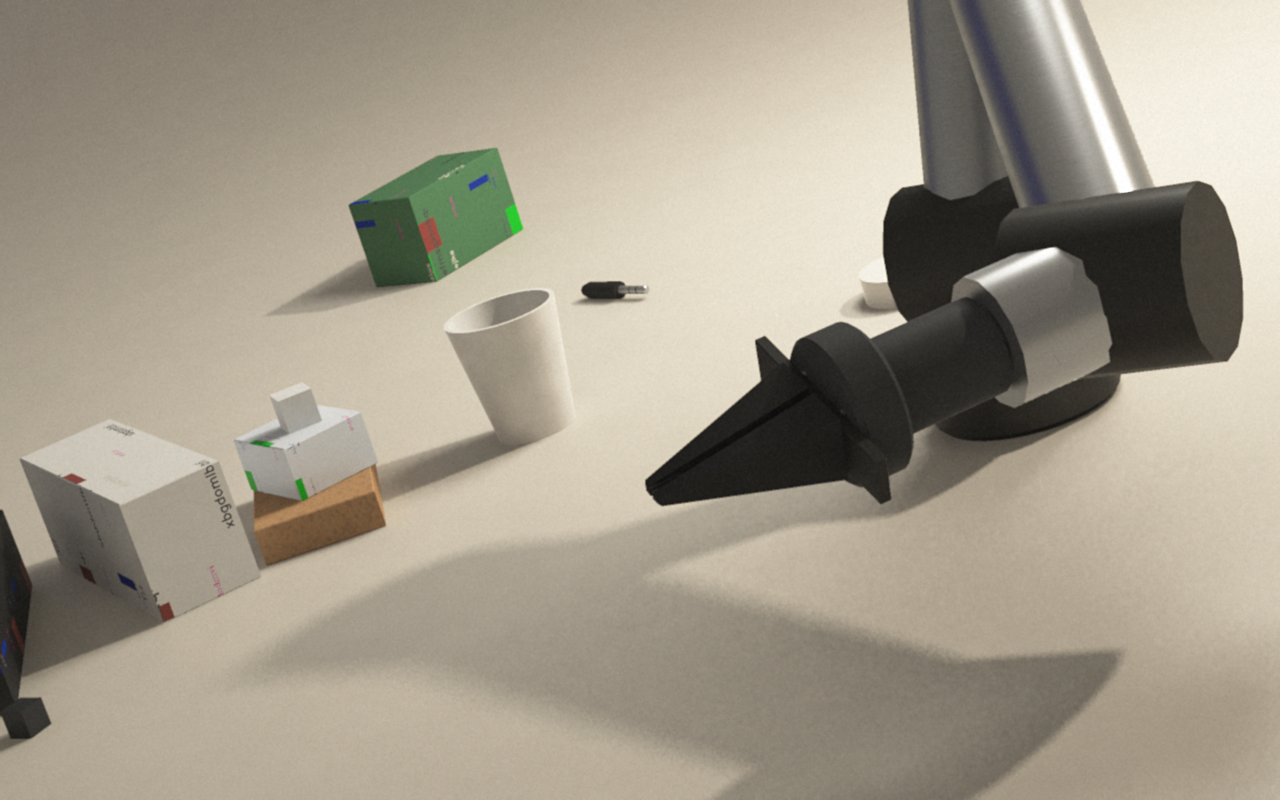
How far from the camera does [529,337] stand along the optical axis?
5.704 ft

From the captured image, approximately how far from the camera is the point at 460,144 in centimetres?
276.9

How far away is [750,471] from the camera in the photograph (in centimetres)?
118.1

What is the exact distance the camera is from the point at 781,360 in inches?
48.15

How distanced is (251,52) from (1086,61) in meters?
2.65

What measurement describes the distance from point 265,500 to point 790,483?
62.2cm

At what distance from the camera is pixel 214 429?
6.640ft

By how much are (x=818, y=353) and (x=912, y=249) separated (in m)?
0.33

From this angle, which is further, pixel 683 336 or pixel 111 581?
pixel 683 336

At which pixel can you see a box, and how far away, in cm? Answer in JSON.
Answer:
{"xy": [141, 518], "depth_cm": 162.8}

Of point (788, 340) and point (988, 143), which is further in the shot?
point (788, 340)

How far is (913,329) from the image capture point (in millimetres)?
1208

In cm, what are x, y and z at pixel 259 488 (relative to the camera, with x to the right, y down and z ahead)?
(-24.3, 5.6, 175.1)

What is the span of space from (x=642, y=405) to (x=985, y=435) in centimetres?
31.8

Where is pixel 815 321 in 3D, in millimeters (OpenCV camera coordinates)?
(117, -52, 1829)

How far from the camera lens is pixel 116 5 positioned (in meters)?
4.95

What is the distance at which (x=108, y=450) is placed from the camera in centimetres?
174.4
